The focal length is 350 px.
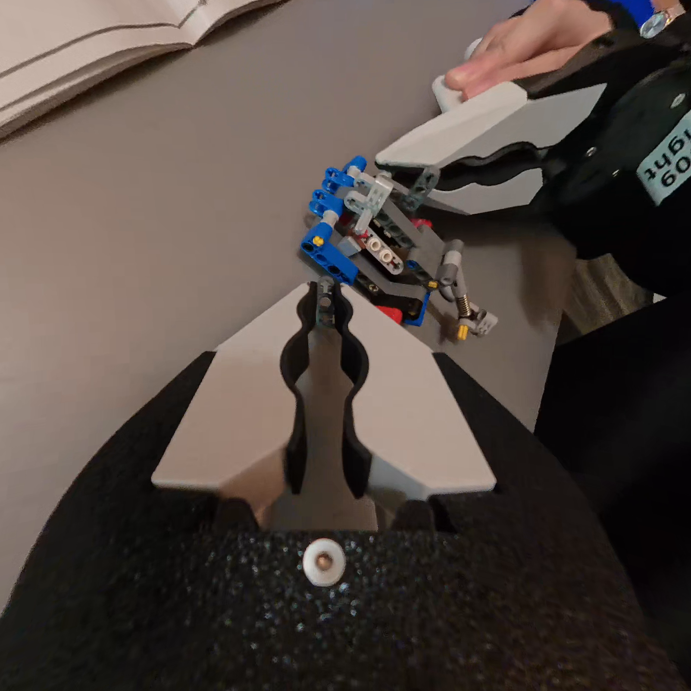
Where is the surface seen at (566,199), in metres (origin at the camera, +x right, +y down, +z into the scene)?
(0.129, -0.087, 0.207)

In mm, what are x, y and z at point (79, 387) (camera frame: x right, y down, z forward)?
(-86, 13, 108)

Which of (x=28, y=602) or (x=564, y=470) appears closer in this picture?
(x=28, y=602)

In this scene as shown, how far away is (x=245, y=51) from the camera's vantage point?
0.158 meters

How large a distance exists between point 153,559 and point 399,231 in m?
0.146

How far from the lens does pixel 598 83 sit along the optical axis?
148mm

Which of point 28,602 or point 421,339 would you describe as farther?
point 421,339

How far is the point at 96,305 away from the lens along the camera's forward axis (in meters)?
0.113

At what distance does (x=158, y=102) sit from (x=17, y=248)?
0.261ft

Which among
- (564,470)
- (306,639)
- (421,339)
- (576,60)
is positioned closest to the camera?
(306,639)

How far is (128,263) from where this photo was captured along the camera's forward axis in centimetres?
11.9

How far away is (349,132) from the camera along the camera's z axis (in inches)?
7.63

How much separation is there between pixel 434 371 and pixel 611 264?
2.512m

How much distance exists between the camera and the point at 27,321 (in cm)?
10.1

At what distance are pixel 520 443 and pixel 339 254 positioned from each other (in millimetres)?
109

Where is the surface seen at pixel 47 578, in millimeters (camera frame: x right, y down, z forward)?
(-44, 34, 51)

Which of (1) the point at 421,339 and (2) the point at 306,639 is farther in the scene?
(1) the point at 421,339

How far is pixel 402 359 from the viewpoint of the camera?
0.096m

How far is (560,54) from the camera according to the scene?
0.165 m

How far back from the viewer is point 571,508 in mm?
65

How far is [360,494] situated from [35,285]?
0.116 meters

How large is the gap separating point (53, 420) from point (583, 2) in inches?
11.18

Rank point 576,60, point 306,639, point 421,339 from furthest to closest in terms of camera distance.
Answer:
point 421,339 > point 576,60 > point 306,639
